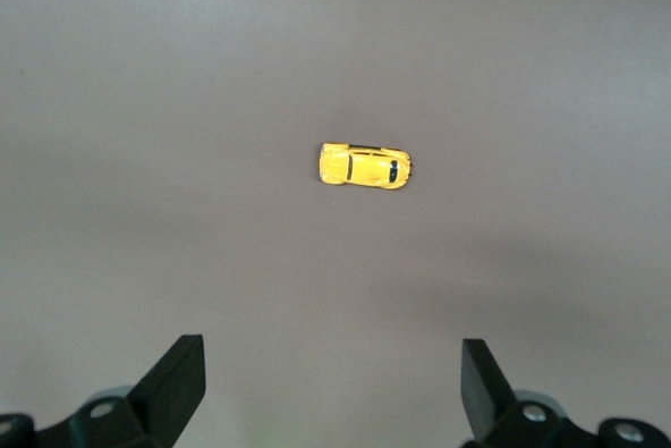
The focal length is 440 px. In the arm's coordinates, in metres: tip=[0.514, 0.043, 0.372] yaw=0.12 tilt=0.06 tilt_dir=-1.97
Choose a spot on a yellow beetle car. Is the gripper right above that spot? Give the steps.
Yellow beetle car: pixel (346, 163)
Going straight down, the gripper lands at: (363, 183)
Offset right in the picture ≈ -0.018 m
Offset up in the picture ≈ 0.028 m
Picture right, in the arm's axes = (cos(yaw), sin(yaw)) = (cos(0.12), sin(0.12)) = (0.993, 0.120)
Picture up, in the arm's axes = (-sin(yaw), cos(yaw)) = (-0.120, 0.993)
Move = offset right × picture right + offset up × picture up = -0.018 × (0.993, 0.120) + 0.028 × (-0.120, 0.993) = (-0.021, 0.026) m
New position = tip + move = (0.514, 0.043) + (-0.021, 0.026) = (0.493, 0.069) m
Distance to move = √((-0.021)² + 0.026²) = 0.033 m
Lined up (within 0.02 m)? 0.033 ≥ 0.02, so no
